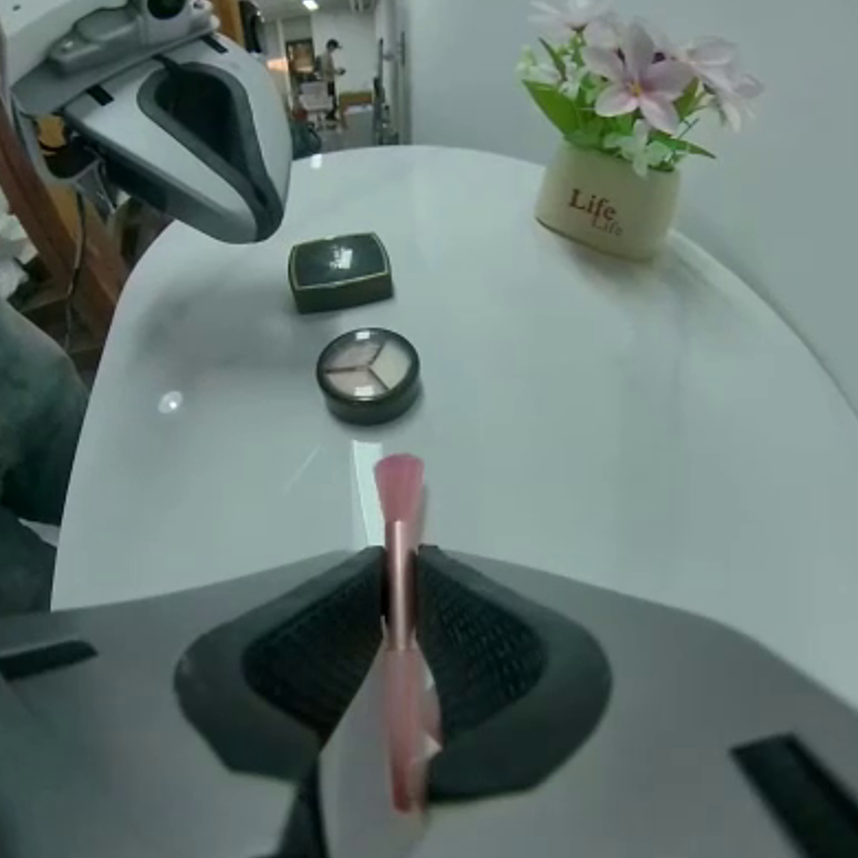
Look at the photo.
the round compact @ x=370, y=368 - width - 46 millimeters
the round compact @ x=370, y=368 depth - 153 millimeters
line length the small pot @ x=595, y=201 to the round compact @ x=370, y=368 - 232 millimeters
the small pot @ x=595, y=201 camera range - 227 millimeters
